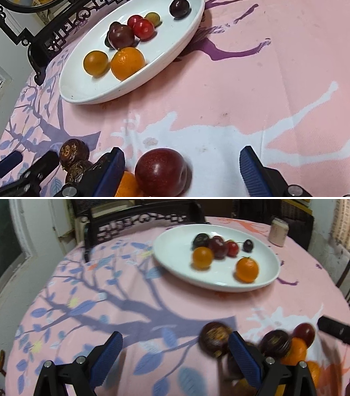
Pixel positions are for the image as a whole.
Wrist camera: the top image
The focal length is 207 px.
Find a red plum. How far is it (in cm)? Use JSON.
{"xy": [161, 173], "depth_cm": 13.0}
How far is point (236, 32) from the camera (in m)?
0.229
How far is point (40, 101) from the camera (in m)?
0.376
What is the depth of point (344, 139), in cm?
11.3
